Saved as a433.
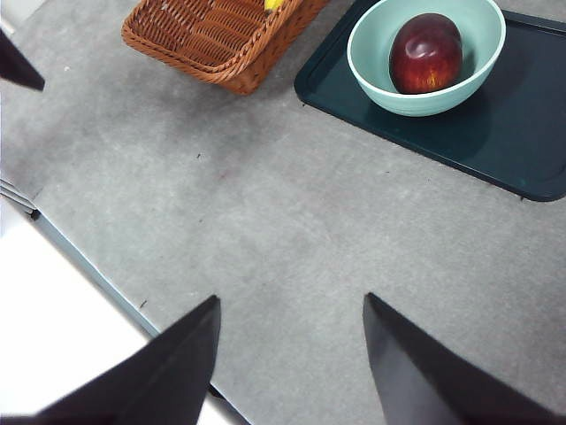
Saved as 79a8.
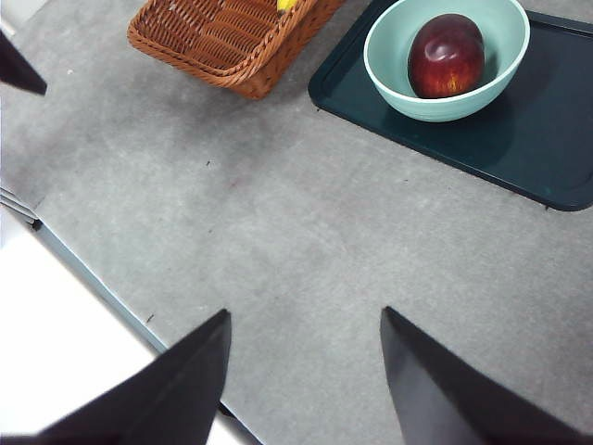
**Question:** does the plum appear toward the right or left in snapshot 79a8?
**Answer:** Right

